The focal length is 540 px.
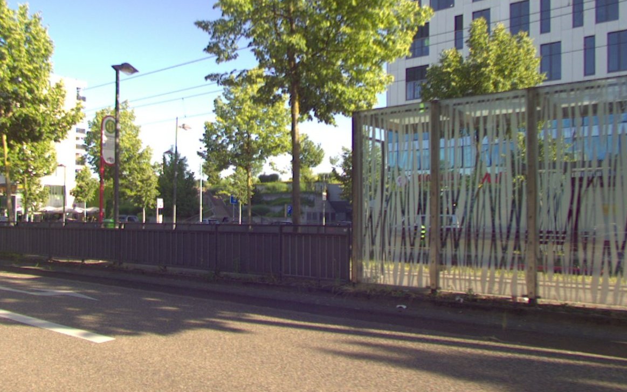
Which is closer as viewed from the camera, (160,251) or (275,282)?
(275,282)

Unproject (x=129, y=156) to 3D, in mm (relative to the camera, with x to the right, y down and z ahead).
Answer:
(-10372, -2206, 29225)

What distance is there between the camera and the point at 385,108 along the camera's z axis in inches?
323

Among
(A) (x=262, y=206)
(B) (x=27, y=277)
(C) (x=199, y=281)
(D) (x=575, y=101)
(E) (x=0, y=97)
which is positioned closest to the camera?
(D) (x=575, y=101)

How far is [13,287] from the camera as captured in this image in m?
9.75

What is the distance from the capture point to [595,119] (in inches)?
268

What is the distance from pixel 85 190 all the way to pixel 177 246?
4351 cm

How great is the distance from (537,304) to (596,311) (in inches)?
24.1

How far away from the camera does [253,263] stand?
9.32 meters

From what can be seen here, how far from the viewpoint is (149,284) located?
31.8 feet

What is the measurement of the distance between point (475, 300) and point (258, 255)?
11.8 ft

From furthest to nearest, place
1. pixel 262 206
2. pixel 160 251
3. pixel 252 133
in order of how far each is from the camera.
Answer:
pixel 262 206, pixel 252 133, pixel 160 251

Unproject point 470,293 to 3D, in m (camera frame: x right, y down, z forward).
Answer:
(2.10, 1.29, 7.71)

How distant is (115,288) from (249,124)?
45.9ft

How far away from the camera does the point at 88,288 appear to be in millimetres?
9771

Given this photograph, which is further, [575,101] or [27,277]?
[27,277]

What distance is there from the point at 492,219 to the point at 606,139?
1.51m

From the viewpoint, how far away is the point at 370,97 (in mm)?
10074

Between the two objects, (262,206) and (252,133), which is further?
(262,206)

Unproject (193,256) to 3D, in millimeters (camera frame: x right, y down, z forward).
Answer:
(-2306, 1128, 10104)

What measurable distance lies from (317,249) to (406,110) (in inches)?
96.8

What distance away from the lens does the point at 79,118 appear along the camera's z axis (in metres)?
15.2

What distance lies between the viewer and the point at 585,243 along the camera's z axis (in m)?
6.84
